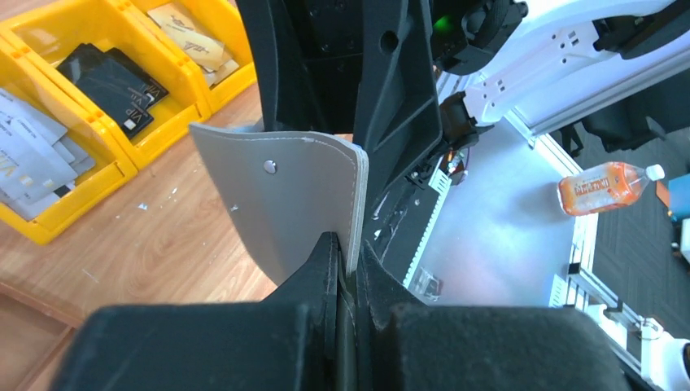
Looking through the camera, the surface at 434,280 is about 61.3cm away.
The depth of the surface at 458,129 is 58.4cm.
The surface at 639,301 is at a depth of 255.2cm.
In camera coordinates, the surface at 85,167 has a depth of 40.3cm.
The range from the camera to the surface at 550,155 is 91.9cm.
